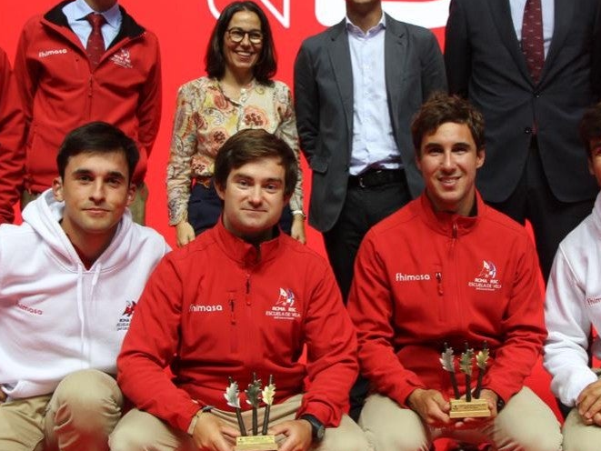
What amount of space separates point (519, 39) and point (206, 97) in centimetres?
116

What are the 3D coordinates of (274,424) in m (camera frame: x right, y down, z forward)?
(-0.07, 0.55, 2.32)

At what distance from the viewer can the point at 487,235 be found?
8.27ft

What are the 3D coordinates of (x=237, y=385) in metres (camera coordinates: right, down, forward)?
(-0.17, 0.44, 2.28)

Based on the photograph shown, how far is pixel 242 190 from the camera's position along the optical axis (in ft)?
7.76

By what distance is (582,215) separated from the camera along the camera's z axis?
2.89 meters

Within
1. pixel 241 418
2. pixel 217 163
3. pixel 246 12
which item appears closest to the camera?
pixel 241 418

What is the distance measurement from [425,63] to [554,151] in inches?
22.9

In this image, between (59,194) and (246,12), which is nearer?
(59,194)

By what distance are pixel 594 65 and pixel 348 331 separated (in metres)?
1.42

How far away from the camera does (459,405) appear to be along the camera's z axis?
7.11ft

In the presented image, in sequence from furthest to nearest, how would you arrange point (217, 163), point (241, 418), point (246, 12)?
1. point (246, 12)
2. point (217, 163)
3. point (241, 418)

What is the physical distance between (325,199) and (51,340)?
109 cm

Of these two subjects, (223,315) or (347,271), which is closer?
(223,315)

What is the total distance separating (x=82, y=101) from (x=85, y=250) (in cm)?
73

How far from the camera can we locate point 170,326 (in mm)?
2322

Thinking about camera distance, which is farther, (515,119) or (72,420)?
(515,119)

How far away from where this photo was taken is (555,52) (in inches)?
113

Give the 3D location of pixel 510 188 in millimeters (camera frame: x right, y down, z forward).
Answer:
(748, -131, 2875)

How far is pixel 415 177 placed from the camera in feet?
9.71

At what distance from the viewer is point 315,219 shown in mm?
3073

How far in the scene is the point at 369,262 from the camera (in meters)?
2.52

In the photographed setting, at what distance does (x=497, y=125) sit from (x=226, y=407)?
1378 millimetres
